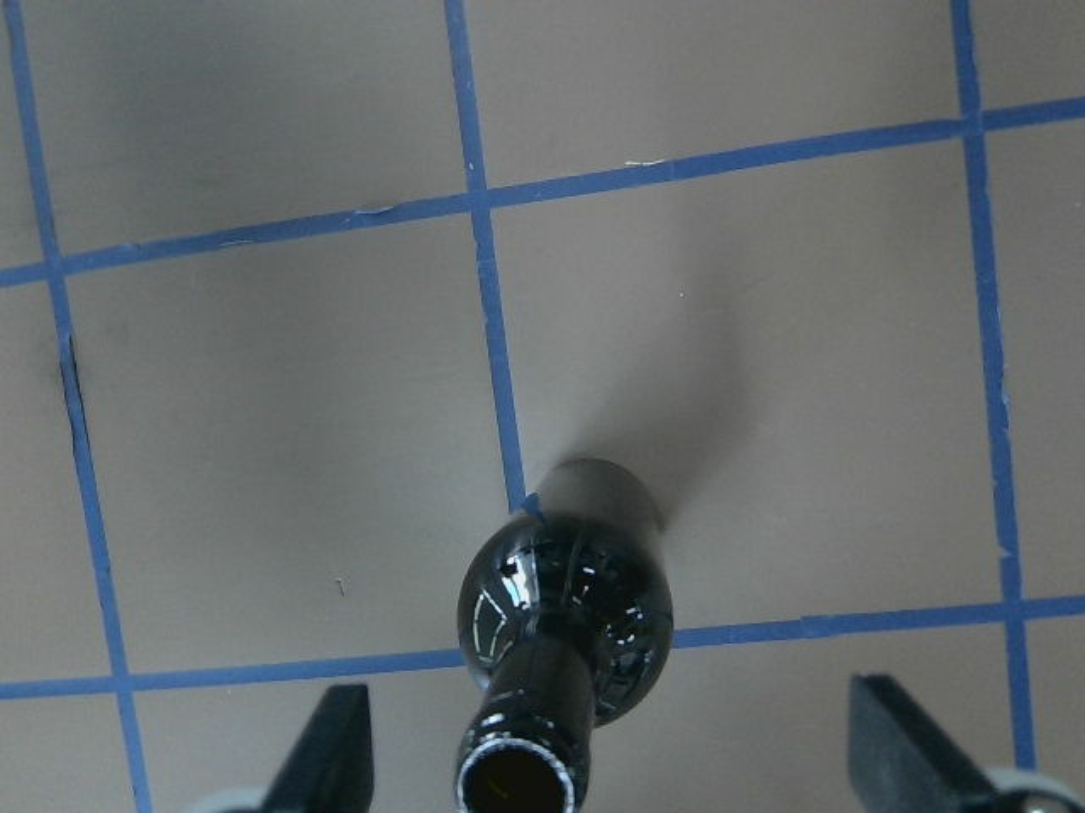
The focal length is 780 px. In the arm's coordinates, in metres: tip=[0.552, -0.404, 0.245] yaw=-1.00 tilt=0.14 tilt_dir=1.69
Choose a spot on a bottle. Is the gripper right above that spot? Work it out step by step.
Bottle: at (568, 593)
Spot straight below the gripper: (621, 588)
Gap right in the picture ~ -0.016 m
Gap up in the picture ~ 0.001 m
Picture right, in the arm's axes = (cos(yaw), sin(yaw)) = (cos(-1.00), sin(-1.00)) = (0.540, -0.841)
Picture up, in the arm's axes = (-sin(yaw), cos(yaw)) = (0.841, 0.540)
Move = gap right * picture right + gap up * picture up = -0.016 * (0.540, -0.841) + 0.001 * (0.841, 0.540) = (-0.008, 0.014) m
Target = tip + move = (0.552, -0.404) + (-0.008, 0.014) = (0.544, -0.390) m
Length of the move = sqrt((-0.008)**2 + 0.014**2) = 0.016 m
Lined up (within 0.02 m)? 0.016 < 0.02, so yes
